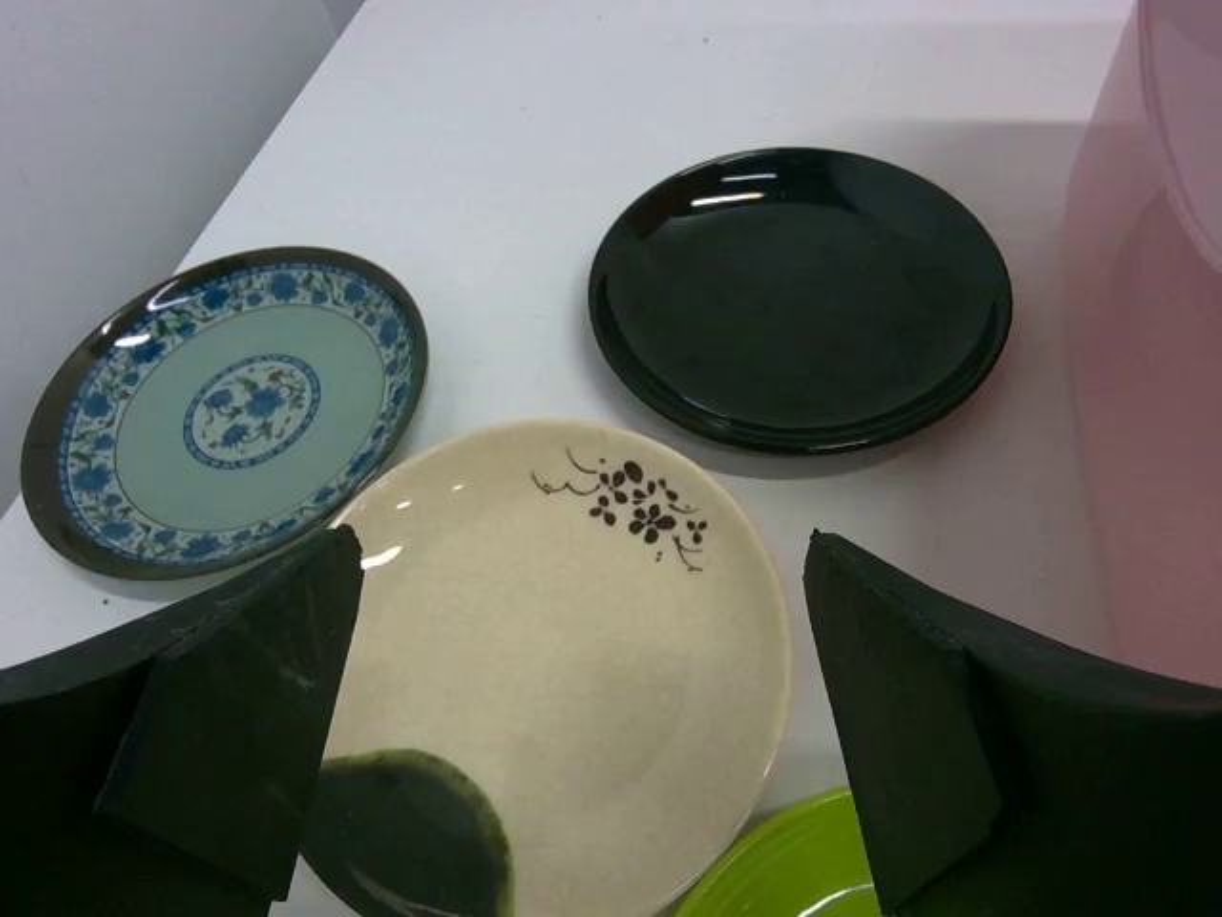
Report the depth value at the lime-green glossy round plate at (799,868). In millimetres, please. 175 mm.
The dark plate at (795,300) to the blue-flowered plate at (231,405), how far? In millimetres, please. 220 mm.
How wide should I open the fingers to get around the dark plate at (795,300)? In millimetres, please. 148 mm.
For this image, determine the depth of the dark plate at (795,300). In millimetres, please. 282 mm.
